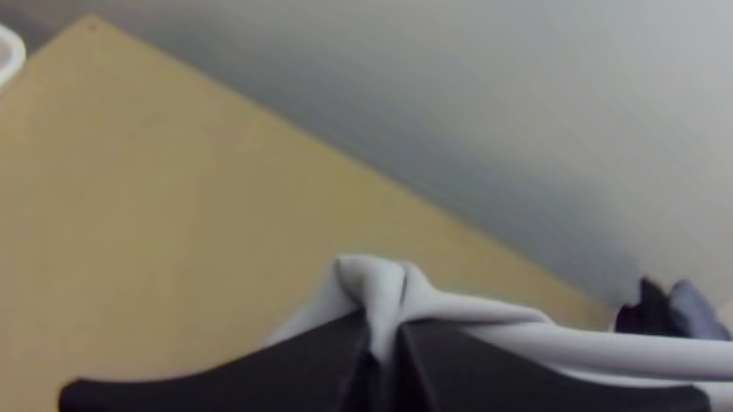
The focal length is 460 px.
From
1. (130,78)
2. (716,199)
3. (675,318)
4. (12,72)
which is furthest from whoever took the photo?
(716,199)

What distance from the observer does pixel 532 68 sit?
2.025 ft

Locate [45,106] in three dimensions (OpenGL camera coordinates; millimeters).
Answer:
(-328, 100, -375)

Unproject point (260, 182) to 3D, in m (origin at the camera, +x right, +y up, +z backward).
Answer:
(-0.116, 0.026, -0.490)

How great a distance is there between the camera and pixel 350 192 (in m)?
0.568

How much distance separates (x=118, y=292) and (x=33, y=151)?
16.4 centimetres

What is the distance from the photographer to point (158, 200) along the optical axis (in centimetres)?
39.9

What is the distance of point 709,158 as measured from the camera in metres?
0.660

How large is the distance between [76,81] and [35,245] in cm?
21.4

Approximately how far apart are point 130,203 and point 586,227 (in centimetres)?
75.8

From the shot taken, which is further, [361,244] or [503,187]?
[503,187]

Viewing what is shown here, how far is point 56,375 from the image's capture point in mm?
255

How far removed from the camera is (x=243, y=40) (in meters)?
0.635

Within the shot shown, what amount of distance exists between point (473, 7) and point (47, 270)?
58.4cm

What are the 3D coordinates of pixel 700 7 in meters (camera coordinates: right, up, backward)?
(0.496, 0.297, -0.499)

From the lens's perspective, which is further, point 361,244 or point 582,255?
point 582,255

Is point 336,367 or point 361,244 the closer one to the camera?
point 336,367

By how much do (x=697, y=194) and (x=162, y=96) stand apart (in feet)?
2.985

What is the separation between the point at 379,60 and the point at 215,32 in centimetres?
25.3

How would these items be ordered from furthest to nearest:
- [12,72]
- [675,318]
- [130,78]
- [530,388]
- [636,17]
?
[675,318]
[636,17]
[130,78]
[12,72]
[530,388]

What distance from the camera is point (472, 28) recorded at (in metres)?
0.593

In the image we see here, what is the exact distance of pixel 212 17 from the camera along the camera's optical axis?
61.4 cm

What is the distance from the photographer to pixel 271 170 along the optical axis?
0.513m
